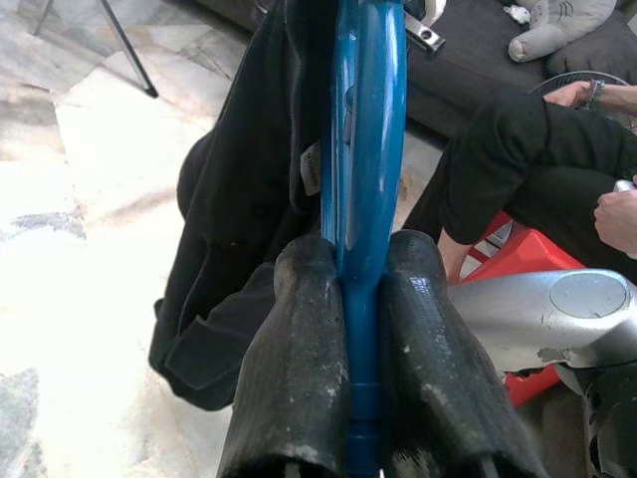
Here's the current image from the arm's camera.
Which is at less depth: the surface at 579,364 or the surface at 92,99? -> surface at 579,364
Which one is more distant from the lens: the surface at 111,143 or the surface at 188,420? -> surface at 111,143
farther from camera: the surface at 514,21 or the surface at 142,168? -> surface at 514,21
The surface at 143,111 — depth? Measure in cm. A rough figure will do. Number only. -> 123
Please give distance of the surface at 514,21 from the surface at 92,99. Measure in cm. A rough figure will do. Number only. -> 149
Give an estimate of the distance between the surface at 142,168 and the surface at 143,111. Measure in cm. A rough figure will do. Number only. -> 24
